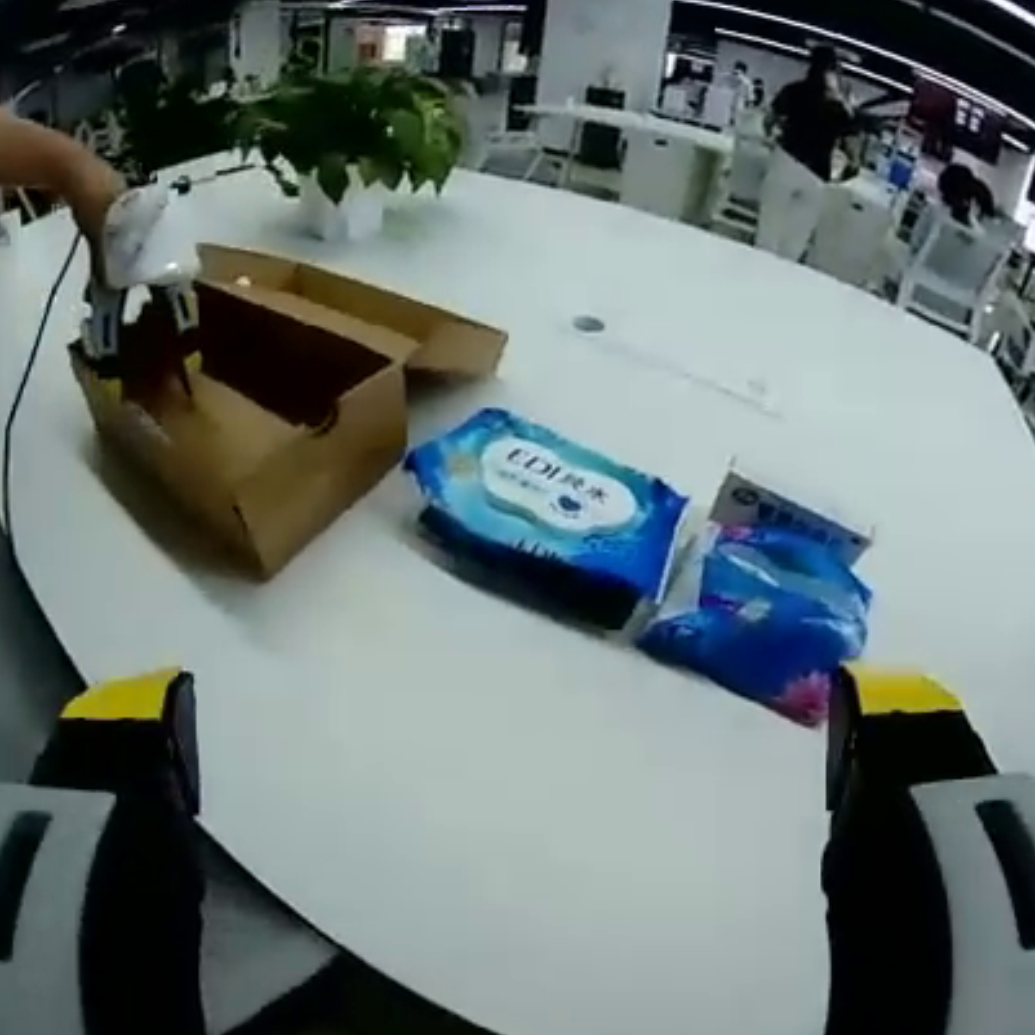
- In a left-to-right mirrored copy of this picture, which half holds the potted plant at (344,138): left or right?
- Right
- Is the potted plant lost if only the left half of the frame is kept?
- No
